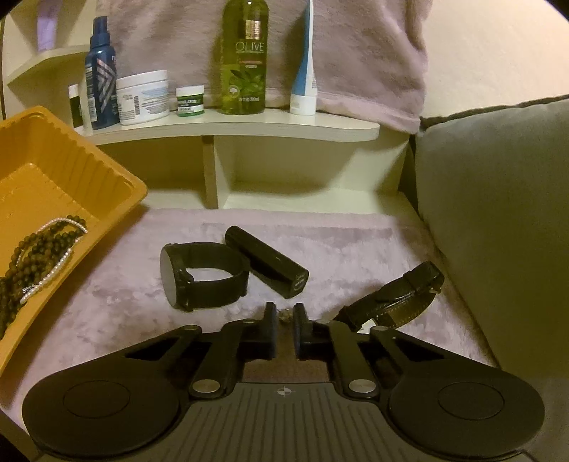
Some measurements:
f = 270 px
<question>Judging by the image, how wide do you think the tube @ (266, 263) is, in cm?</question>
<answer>2.5cm</answer>
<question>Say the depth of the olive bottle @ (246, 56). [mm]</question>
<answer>Maybe 211mm.</answer>
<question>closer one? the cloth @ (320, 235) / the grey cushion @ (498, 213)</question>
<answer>It's the grey cushion.</answer>
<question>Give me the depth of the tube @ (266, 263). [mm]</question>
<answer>190mm from the camera.</answer>
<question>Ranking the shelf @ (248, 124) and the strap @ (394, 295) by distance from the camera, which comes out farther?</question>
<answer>the shelf</answer>
